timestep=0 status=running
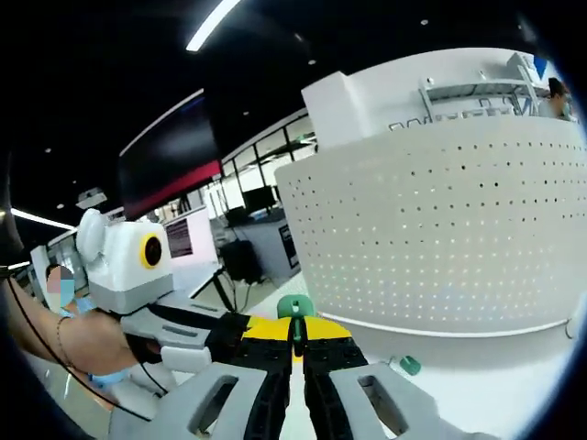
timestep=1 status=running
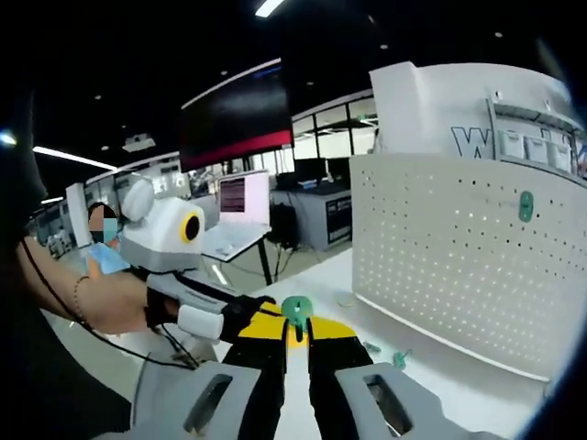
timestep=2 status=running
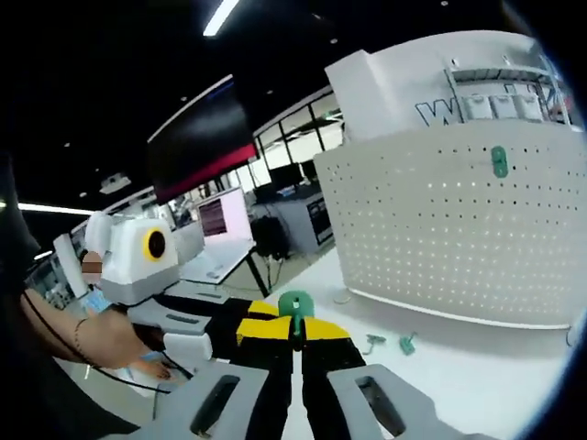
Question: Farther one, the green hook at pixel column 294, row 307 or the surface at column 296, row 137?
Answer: As for the green hook at pixel column 294, row 307 and the surface at column 296, row 137, the farther away is the surface at column 296, row 137.

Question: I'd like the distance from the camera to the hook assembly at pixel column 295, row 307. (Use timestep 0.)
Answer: From where the picture was taken, the hook assembly at pixel column 295, row 307 is about 12.2 centimetres away.

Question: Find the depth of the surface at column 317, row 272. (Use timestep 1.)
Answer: The image puts the surface at column 317, row 272 at a depth of 65.4 centimetres.

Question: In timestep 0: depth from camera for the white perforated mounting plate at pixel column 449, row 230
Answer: The image puts the white perforated mounting plate at pixel column 449, row 230 at a depth of 21.6 centimetres.

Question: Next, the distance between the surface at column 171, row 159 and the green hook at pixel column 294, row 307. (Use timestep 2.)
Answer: The distance from the surface at column 171, row 159 to the green hook at pixel column 294, row 307 is 83.4 centimetres.

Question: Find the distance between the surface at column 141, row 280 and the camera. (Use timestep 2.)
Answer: Measured from the camera, the surface at column 141, row 280 is 10.7 centimetres away.

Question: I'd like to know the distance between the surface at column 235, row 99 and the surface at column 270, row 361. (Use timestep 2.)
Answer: The Euclidean distance from the surface at column 235, row 99 to the surface at column 270, row 361 measures 69.5 centimetres.

